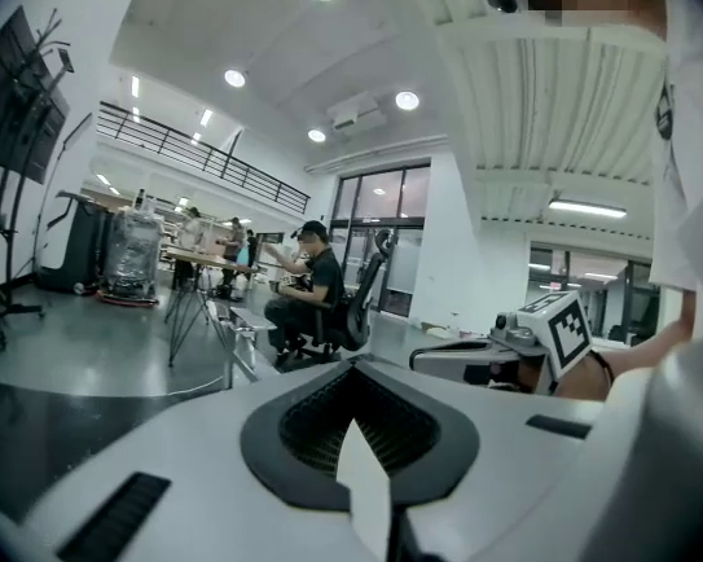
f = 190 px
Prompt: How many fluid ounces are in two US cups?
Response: Two US cups contain 16 US fluid ounces.

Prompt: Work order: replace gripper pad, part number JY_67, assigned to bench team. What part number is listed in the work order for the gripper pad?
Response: JY_67

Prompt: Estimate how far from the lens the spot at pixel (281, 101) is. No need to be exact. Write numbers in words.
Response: four hundred seventeen centimetres

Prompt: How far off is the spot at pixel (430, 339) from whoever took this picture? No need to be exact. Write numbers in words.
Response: three hundred sixty-two centimetres

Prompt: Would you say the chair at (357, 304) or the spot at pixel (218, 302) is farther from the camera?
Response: the spot at pixel (218, 302)

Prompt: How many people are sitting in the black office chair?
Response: One person

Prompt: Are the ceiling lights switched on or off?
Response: The ceiling lights are switched on.

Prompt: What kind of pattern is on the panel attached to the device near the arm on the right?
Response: A black and white square marker pattern

